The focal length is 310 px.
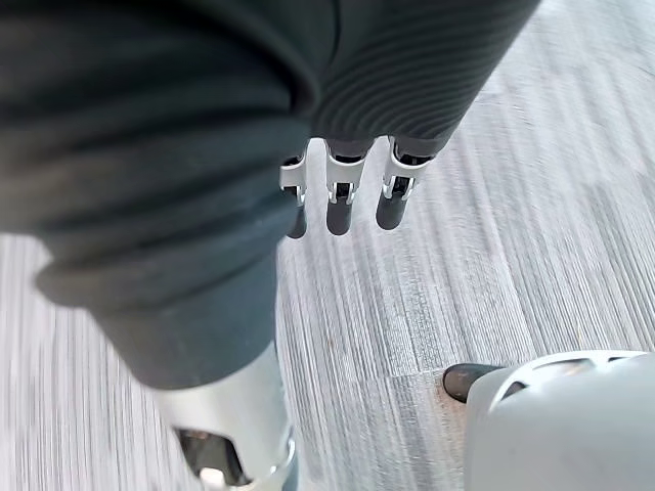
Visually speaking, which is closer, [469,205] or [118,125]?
[118,125]

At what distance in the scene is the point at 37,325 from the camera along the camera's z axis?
2.870 feet

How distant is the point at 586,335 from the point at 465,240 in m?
0.224

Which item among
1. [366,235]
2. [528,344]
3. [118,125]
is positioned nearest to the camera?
[118,125]

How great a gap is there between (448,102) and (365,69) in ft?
0.091

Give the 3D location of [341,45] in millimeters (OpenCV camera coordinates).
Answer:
(4, -39, 57)

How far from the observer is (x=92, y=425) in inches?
29.28

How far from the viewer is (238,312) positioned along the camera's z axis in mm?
61

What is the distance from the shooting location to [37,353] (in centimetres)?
85.6

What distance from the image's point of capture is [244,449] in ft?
0.212

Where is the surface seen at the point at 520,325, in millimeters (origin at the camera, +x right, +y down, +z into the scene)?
(321, 108, 497)

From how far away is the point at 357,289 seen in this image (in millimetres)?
586

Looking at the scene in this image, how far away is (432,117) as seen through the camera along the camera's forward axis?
8.5 cm

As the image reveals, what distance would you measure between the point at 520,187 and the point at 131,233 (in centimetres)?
62.2

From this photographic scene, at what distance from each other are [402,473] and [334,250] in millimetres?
397

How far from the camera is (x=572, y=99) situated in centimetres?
52.3

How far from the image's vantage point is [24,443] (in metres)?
0.819

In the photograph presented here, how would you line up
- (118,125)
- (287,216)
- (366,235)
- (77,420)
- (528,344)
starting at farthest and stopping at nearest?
(77,420) > (366,235) > (528,344) > (287,216) > (118,125)

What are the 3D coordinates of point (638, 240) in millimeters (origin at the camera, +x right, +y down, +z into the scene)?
(488, -28, 469)

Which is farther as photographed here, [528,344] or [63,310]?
[63,310]

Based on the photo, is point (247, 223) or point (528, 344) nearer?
point (247, 223)

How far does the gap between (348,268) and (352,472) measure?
0.353m

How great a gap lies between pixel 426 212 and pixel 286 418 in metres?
0.553
